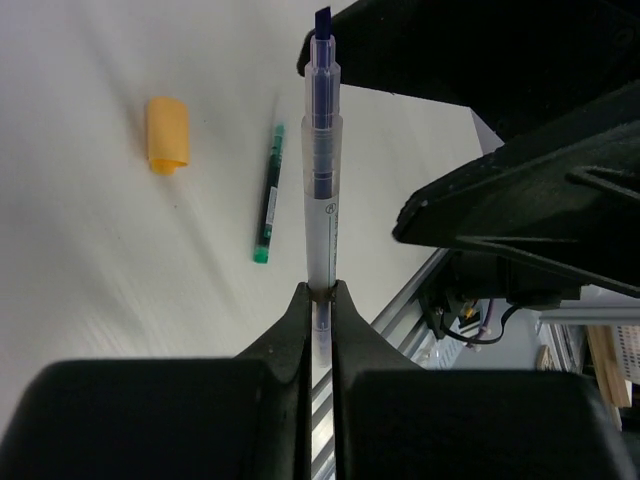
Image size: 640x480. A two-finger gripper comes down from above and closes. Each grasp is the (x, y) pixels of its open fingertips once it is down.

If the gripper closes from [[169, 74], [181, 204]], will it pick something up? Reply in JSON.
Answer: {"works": true}

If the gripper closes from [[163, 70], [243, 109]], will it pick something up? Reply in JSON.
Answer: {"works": false, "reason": "misses"}

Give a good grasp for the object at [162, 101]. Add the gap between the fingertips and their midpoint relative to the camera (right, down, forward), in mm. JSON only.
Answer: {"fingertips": [[125, 128], [195, 144]], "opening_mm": 45, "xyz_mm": [-101, -65, 243]}

